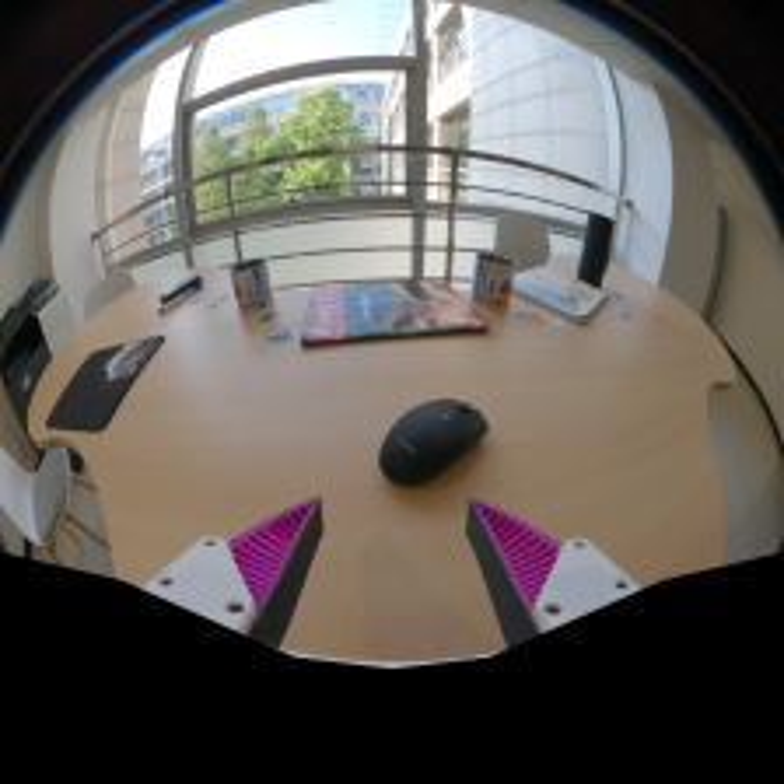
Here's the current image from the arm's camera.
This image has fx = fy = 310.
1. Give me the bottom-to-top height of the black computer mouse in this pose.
3.8 cm
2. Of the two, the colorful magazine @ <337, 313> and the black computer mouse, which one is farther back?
the colorful magazine
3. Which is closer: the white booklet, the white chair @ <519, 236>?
the white booklet
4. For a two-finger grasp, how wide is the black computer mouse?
5.7 cm
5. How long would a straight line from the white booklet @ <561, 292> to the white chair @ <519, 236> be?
93.2 cm
